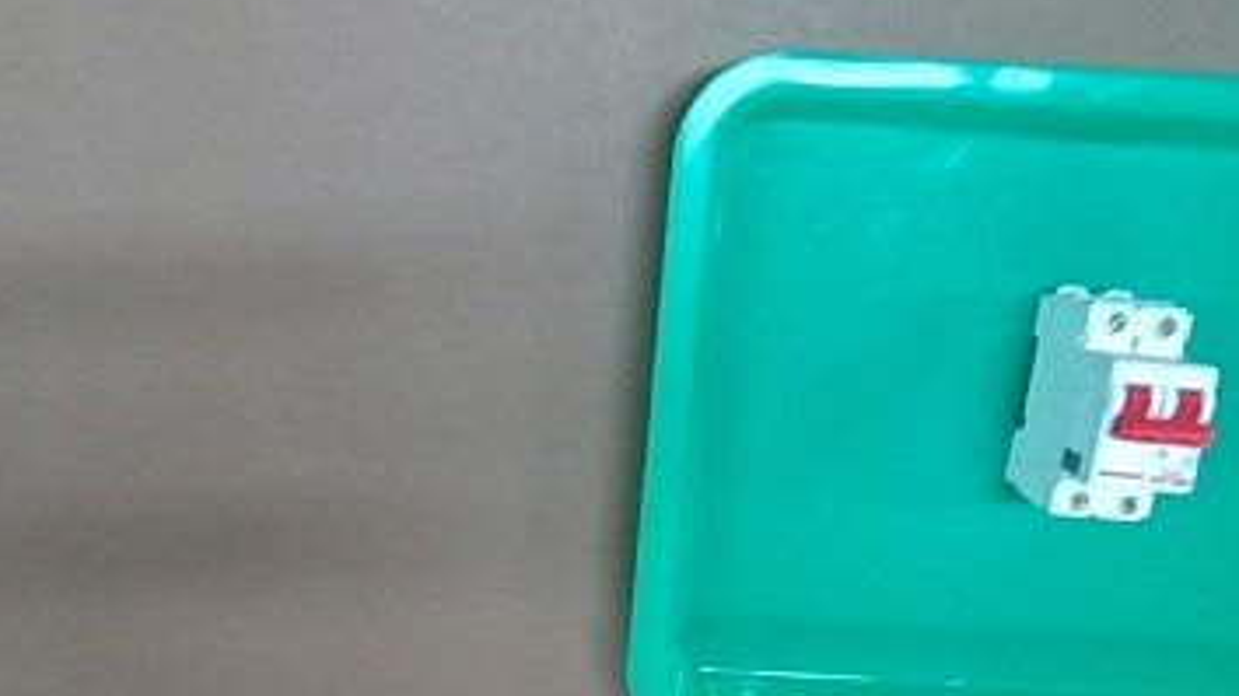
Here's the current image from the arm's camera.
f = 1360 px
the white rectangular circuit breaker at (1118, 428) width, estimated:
6.4 centimeters
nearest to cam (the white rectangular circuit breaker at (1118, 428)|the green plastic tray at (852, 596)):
the white rectangular circuit breaker
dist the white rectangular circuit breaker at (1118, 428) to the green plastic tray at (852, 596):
12.6 centimeters
